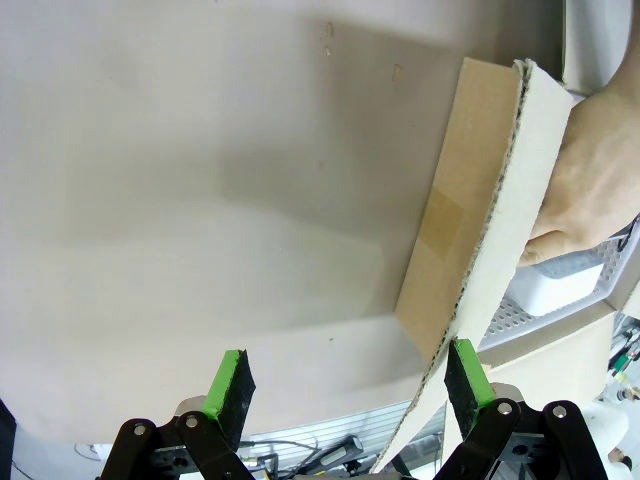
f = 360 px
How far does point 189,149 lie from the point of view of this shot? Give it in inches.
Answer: Roughly 8.7 in from the viewpoint.
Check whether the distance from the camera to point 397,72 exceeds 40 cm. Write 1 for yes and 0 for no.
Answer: 0
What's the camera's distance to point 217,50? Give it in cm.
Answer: About 19.6 cm from the camera.
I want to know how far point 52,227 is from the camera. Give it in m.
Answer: It's roughly 0.197 m from the lens.
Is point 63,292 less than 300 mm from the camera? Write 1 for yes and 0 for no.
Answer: 1
